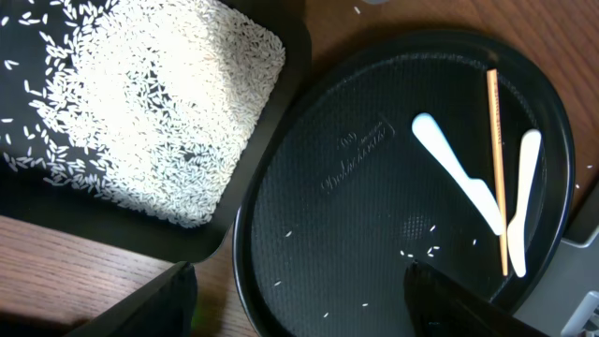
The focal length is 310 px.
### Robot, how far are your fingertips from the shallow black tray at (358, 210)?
Approximately 19.6cm.

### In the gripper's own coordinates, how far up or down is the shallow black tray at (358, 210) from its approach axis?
8.6cm down.

